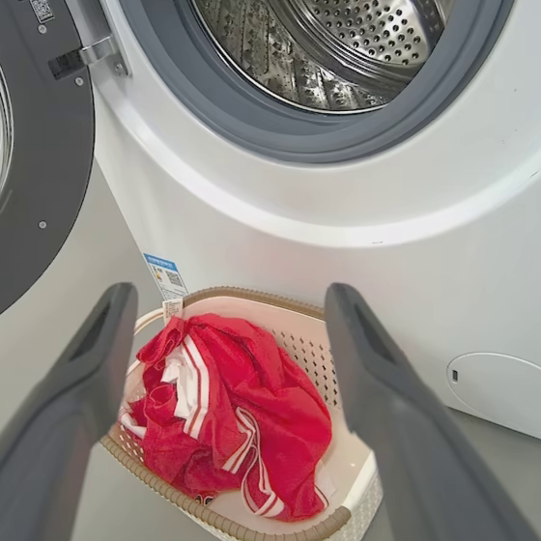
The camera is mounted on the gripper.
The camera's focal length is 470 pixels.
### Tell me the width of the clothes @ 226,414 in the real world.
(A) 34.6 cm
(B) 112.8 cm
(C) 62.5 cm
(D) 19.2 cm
(D) 19.2 cm

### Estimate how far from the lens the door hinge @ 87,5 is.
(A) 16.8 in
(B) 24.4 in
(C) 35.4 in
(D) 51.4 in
(A) 16.8 in

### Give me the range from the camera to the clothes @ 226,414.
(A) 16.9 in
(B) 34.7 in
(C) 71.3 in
(A) 16.9 in

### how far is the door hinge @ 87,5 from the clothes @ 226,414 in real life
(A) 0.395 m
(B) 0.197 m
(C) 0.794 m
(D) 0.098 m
(A) 0.395 m

